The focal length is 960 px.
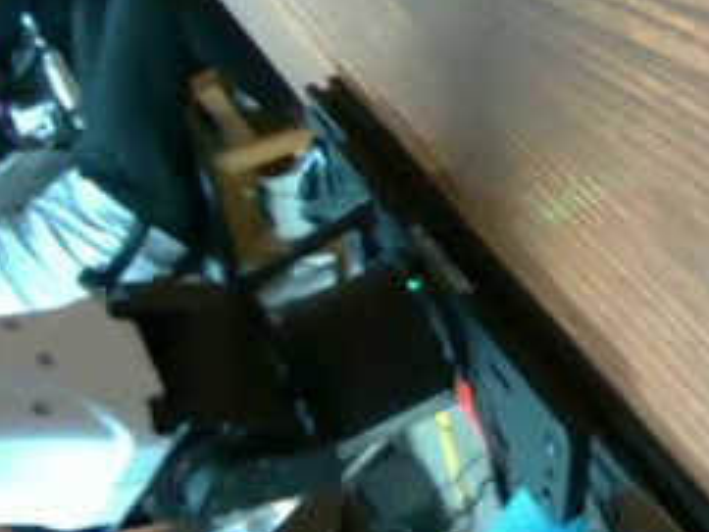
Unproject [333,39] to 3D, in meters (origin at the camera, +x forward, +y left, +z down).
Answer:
(0.486, 0.009, -0.116)

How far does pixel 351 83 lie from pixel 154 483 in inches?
8.95

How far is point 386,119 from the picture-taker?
0.462 m

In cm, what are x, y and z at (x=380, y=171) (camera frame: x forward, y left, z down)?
(44.9, -1.4, -4.5)

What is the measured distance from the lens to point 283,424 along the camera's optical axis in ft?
1.210

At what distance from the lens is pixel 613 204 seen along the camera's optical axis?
0.300 metres

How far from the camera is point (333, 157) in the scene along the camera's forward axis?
0.480 m

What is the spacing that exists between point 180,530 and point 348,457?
68mm

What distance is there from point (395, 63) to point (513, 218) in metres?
0.098

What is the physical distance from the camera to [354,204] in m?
0.468

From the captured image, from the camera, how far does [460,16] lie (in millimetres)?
347

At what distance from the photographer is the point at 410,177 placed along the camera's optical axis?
450 millimetres

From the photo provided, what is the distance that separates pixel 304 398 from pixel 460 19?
158 millimetres

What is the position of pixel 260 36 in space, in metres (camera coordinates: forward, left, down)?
(0.617, 0.059, -0.149)

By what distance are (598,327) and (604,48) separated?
11.3 cm

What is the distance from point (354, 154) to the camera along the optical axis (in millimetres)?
459

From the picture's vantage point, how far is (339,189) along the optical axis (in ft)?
1.603
